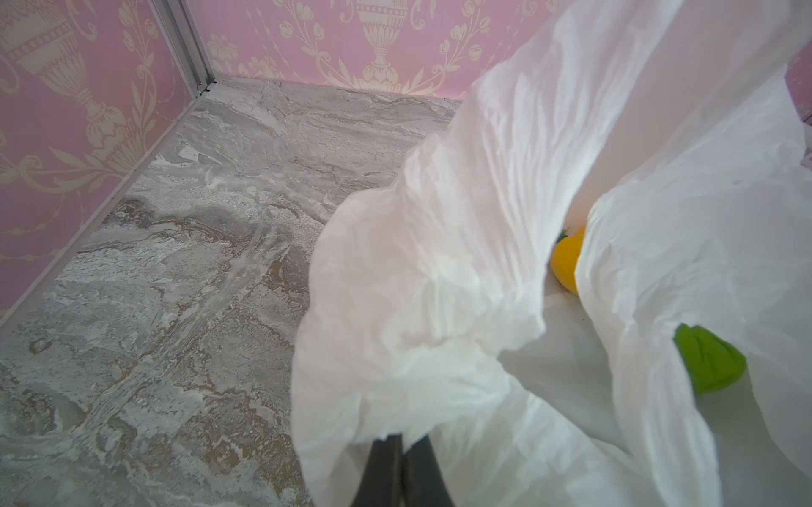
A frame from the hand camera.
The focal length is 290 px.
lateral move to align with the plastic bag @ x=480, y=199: right: 2.2 cm
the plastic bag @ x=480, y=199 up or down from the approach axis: up
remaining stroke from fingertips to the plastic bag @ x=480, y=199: 1.2 cm
